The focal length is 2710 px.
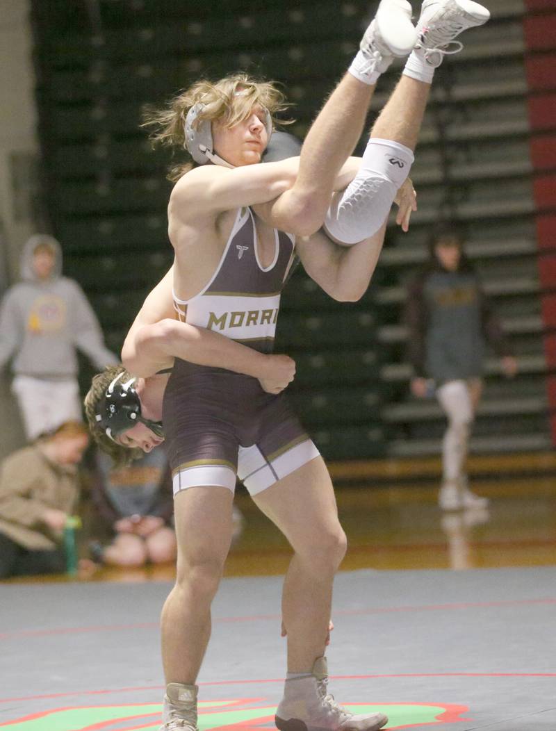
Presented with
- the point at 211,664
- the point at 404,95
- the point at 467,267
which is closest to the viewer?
the point at 404,95

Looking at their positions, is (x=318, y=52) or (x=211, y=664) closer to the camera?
(x=211, y=664)

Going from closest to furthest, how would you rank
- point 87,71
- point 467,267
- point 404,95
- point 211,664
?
point 404,95 → point 211,664 → point 467,267 → point 87,71

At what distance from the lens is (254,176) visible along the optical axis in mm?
5738

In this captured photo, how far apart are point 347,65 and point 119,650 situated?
36.2ft

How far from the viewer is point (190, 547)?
234 inches

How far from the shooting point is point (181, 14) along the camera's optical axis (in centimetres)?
2045

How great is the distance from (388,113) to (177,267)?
0.68 m

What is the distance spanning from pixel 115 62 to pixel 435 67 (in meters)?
14.9

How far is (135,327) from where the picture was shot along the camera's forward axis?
21.1 feet

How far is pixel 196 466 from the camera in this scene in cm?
605

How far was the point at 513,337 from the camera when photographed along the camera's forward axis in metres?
20.0

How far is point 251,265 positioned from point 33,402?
10430 millimetres

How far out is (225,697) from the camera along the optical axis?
7448 millimetres

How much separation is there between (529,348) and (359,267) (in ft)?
45.9

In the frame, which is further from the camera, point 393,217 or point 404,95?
point 393,217

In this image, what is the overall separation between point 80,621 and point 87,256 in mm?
10182

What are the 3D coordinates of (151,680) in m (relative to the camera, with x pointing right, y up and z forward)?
(-0.38, -0.94, 8.13)

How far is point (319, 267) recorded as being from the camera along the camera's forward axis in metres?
6.23

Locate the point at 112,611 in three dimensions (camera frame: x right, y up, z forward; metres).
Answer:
(-0.67, -1.00, 11.04)

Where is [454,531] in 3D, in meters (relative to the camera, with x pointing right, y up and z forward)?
(0.95, -0.89, 14.56)

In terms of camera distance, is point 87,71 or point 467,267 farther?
point 87,71

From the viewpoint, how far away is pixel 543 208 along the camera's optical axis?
19837 mm
